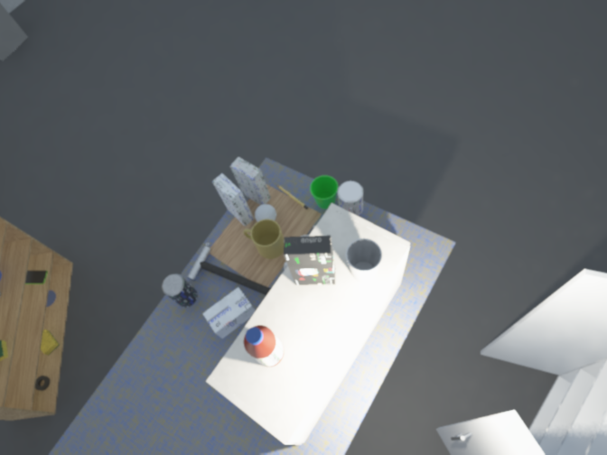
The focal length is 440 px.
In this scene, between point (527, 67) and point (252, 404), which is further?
point (527, 67)

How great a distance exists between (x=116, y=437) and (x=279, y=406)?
56.6 centimetres

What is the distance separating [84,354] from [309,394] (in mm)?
1590

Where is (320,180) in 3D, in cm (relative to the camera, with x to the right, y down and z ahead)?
(4.9, -14.6, 135.6)

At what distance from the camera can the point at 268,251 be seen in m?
1.28

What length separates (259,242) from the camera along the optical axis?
1.36 meters

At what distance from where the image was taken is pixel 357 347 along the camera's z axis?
1089mm

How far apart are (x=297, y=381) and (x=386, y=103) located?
1.94 meters

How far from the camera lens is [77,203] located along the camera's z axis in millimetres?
2442

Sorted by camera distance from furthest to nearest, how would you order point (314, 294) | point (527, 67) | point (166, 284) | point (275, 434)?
point (527, 67) → point (166, 284) → point (314, 294) → point (275, 434)

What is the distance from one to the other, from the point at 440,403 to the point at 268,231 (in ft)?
3.44

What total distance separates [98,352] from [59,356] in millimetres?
198

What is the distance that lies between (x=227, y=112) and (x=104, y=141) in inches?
31.11

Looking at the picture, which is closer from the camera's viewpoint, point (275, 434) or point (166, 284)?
point (275, 434)

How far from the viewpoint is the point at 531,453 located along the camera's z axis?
2.917 ft

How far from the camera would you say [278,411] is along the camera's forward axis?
886 mm

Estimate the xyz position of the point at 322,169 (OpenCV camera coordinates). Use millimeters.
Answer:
(95, -311, 2350)

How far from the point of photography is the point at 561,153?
222.9 centimetres

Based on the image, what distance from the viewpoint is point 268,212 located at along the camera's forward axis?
1.33 m

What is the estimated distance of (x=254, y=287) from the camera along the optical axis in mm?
1273

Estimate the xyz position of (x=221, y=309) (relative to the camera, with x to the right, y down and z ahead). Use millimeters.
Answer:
(-229, 228, 1204)

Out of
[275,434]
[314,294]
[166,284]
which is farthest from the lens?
[166,284]
